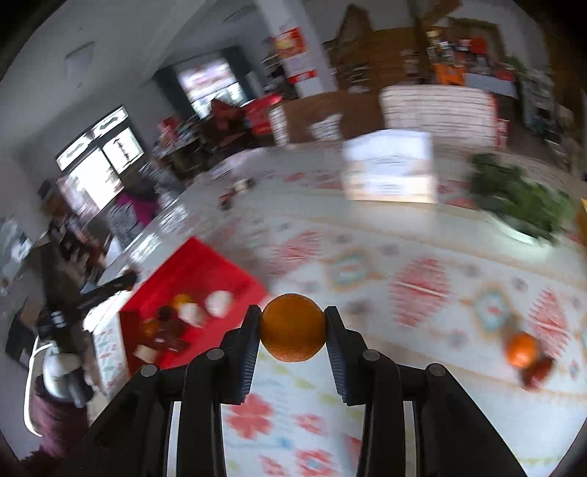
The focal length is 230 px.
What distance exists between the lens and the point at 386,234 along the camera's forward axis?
295 mm

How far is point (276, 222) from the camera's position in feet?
1.36

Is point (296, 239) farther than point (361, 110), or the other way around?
point (361, 110)

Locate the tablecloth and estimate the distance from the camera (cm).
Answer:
[422, 286], 22.1 cm

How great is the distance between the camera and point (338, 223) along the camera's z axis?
13.70 inches

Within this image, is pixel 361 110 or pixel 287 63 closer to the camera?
pixel 361 110

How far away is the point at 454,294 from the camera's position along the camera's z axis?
197 mm

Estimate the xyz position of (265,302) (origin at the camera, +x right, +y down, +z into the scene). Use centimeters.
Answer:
(-3.2, 6.4, 29.0)

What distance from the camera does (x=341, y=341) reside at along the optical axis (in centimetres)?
8.8

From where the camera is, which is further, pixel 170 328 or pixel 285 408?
pixel 170 328

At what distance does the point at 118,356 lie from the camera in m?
0.31

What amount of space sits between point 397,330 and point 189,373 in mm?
201

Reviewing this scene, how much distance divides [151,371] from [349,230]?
1.012 feet

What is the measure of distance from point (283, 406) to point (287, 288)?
15.1cm

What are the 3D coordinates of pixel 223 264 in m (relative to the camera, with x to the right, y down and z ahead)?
(-0.112, 0.019, 0.369)

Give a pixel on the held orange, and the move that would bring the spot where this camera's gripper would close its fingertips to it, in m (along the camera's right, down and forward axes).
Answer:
(292,327), offset (0.000, -0.001, -0.025)

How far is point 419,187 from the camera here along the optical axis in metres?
0.29

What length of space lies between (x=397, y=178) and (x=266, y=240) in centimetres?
23.6

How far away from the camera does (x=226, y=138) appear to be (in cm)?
324.1
